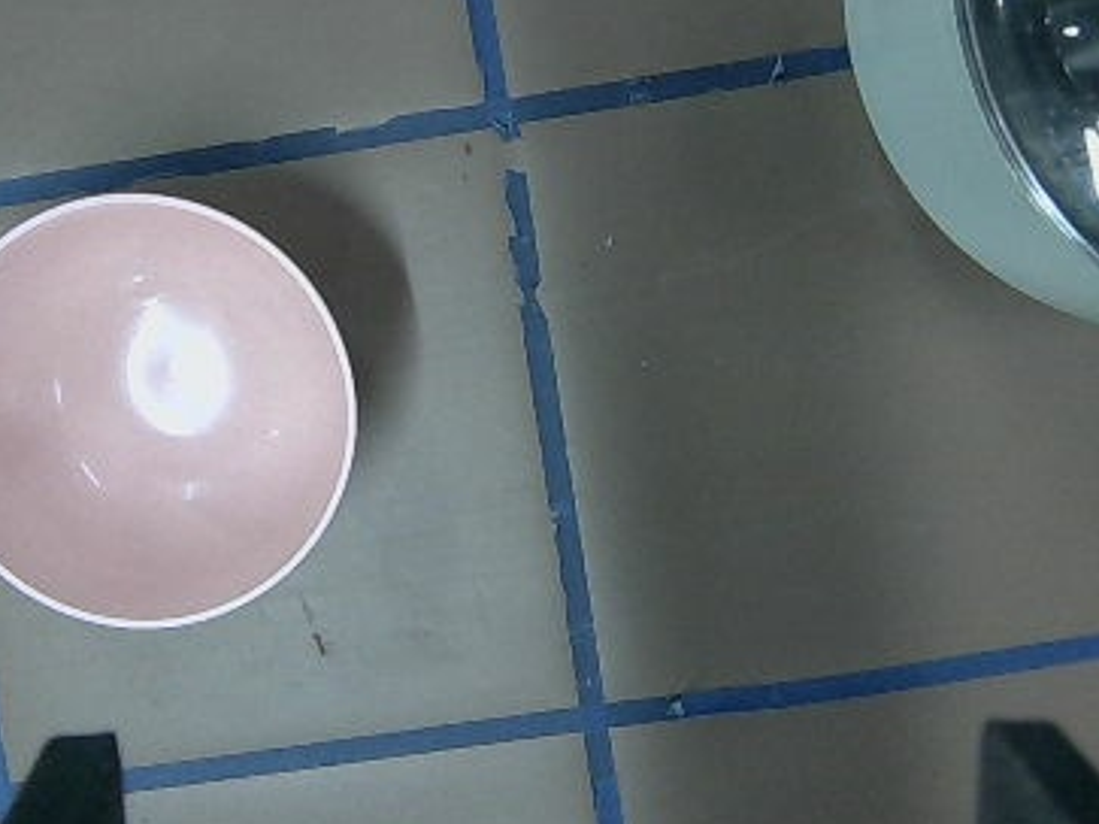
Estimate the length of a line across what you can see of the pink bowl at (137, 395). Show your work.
True size ≈ 14.8 cm
Edges: (139, 195), (139, 625)
Size in the image = 625 − 195 = 430 px
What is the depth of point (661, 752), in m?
0.547
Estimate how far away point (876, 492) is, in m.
0.534
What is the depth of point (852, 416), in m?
0.532
